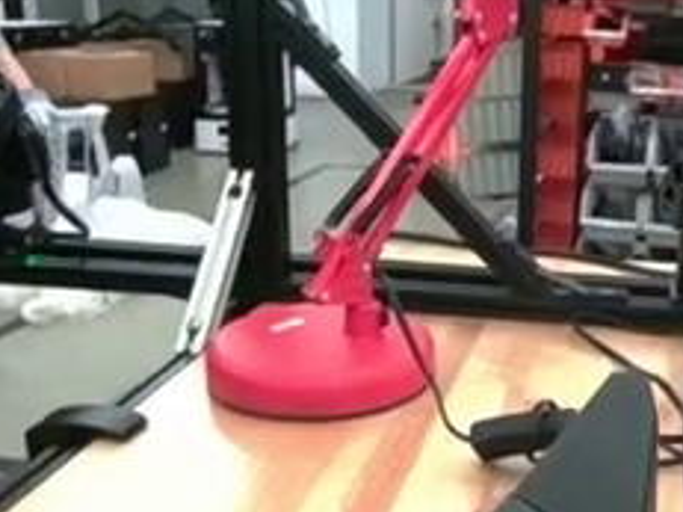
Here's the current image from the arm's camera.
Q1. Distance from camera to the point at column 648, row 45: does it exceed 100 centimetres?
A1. yes

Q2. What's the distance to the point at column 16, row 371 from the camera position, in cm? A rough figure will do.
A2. About 299 centimetres.

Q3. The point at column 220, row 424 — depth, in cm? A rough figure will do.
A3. About 60 centimetres.

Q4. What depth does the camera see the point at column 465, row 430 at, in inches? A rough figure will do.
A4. Close to 22 inches.

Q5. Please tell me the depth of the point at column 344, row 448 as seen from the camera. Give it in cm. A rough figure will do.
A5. Looks like 56 centimetres.

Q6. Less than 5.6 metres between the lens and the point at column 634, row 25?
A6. yes

